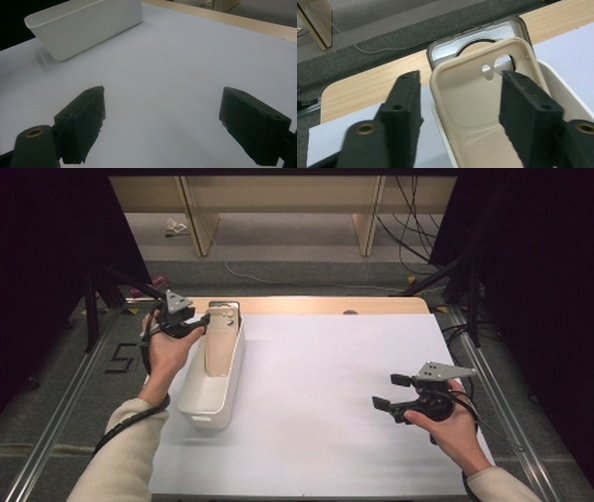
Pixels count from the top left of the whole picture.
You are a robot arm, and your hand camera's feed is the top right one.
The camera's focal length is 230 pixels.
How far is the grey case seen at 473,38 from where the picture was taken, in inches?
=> 6.9 in
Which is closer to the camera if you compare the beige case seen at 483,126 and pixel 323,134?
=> the beige case seen at 483,126
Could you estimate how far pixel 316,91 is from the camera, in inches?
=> 53.4 in
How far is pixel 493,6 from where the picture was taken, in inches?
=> 63.9 in
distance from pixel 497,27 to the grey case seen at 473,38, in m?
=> 0.022 m
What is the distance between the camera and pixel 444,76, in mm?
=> 168 mm
